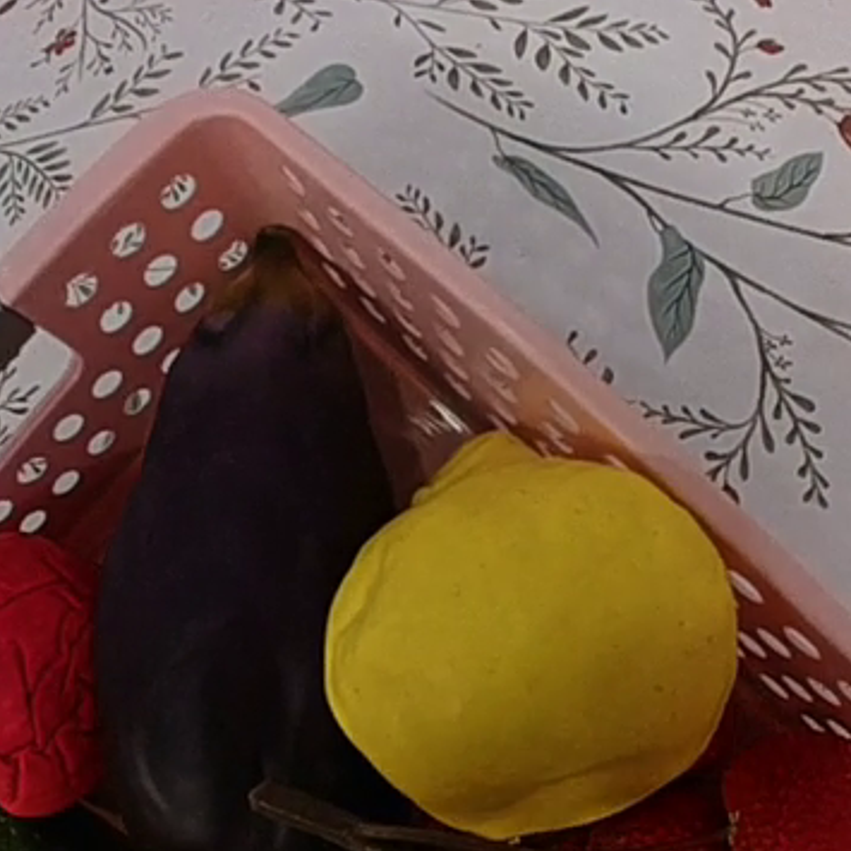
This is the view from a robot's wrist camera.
Prompt: If a flashlight at the dark eggplant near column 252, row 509 were aimed straight at the yellow lemon, which way across the photo would its beam point, left or right?
Response: right

Prompt: Suppose the dark eggplant gets flicked horizontally so it leaves the picture as soon as possible. Does it go left or right?
Response: left

